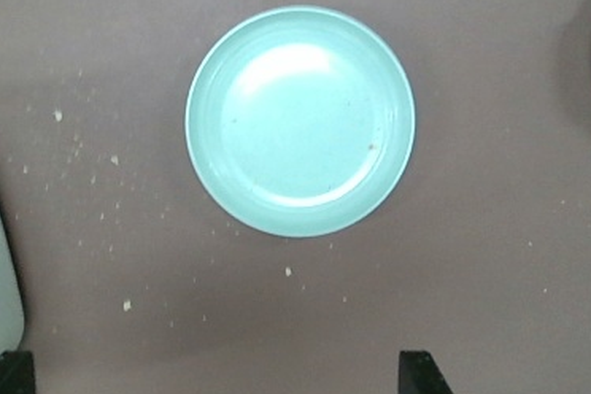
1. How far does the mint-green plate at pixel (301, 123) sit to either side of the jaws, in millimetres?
Maybe 48 mm right.
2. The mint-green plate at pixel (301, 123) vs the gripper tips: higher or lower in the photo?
The mint-green plate at pixel (301, 123) is higher in the photo.
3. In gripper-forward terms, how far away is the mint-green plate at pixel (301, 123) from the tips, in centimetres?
39.2 cm along the approach axis.
